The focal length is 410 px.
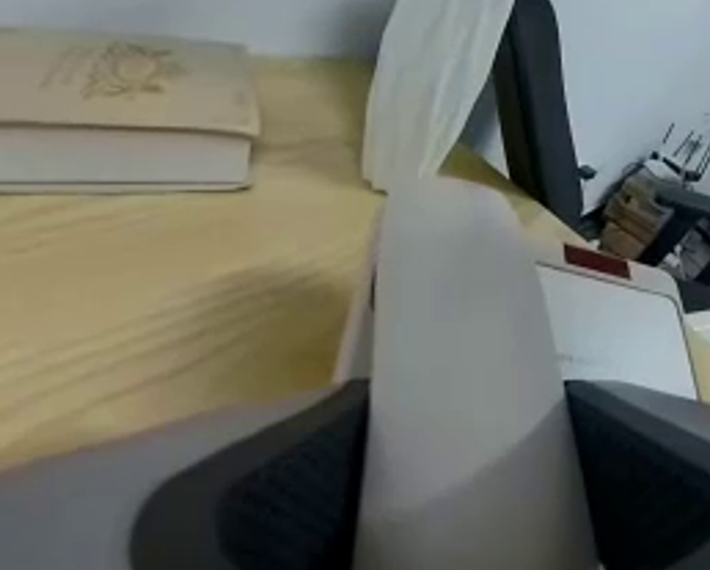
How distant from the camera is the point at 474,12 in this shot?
0.20 metres

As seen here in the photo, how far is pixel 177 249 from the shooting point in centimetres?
23.3

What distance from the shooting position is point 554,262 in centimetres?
17.2

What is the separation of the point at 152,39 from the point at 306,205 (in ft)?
0.66

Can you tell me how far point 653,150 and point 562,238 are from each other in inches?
90.81

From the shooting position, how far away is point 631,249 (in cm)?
181.3

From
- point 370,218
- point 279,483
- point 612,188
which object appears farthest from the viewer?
point 612,188

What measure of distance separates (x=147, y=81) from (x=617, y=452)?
314 millimetres

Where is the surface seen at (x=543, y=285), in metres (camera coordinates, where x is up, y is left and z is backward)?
(-0.002, -0.078, -0.165)

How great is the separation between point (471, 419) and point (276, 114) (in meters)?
0.33

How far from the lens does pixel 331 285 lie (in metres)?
0.24

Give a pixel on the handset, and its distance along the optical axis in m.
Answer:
(469,450), 0.099 m

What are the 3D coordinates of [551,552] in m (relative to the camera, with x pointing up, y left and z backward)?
(-0.066, -0.041, -0.087)

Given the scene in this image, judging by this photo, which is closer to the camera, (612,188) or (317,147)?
(317,147)

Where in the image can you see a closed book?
(83, 114)

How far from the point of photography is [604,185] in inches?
67.88

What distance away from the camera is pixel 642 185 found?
170.2cm

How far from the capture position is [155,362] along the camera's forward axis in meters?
0.19

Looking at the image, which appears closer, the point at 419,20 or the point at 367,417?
the point at 367,417
